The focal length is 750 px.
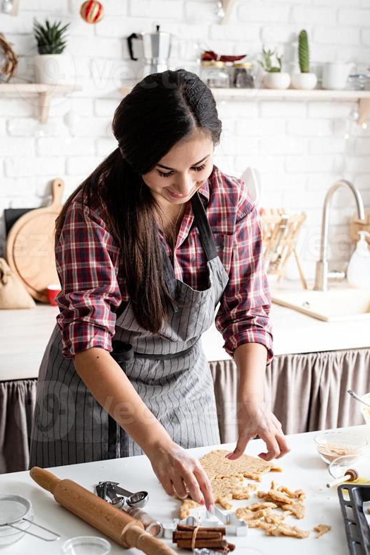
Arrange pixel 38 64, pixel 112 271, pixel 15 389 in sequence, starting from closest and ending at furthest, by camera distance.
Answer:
pixel 112 271, pixel 15 389, pixel 38 64

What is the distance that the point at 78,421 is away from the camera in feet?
5.80

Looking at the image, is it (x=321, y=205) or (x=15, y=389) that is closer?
(x=15, y=389)

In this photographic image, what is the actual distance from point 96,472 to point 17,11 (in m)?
2.02

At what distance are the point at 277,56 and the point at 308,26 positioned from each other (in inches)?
8.2

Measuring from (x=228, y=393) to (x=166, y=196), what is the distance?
1199 mm

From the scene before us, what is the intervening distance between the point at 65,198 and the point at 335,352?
1.23 m

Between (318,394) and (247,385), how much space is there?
49.8 inches

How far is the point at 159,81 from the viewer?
4.83 feet

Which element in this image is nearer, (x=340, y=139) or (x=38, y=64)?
(x=38, y=64)

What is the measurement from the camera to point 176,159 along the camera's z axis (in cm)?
145

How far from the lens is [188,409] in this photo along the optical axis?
182 cm

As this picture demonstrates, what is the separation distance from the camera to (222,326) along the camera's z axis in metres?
1.77

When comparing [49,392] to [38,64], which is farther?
[38,64]

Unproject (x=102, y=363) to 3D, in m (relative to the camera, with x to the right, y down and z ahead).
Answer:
(-0.16, 0.17, 1.46)

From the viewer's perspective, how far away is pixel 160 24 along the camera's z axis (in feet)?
9.99

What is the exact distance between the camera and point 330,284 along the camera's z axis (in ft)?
10.9

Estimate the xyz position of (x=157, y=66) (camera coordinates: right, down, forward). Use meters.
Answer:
(-0.11, -0.83, 2.93)

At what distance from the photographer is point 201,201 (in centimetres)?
175

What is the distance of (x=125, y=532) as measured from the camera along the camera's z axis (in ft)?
3.88

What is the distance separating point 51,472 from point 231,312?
0.56m

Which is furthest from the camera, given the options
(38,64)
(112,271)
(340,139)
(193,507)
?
(340,139)

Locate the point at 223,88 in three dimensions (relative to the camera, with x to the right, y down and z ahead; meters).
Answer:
(0.16, -0.77, 3.05)
